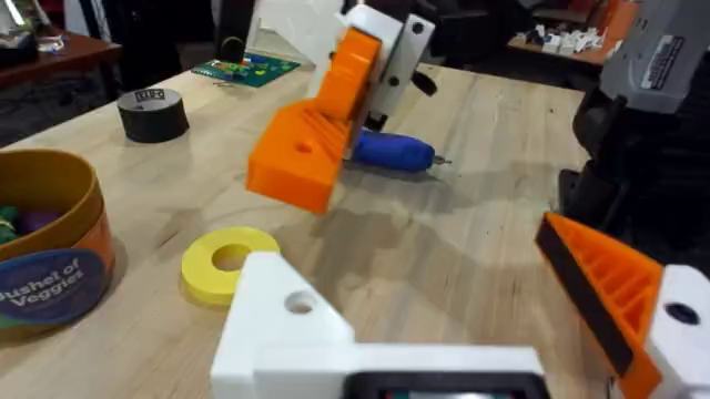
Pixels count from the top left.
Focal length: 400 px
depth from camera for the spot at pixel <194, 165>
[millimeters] 525 mm
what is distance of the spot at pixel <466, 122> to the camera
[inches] 27.2 in
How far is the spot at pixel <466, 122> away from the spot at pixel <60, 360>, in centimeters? 62.4 cm
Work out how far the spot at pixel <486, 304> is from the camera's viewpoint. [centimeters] 36.7 cm
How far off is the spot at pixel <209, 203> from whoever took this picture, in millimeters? 463 mm
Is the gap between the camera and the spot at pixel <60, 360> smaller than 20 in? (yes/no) yes
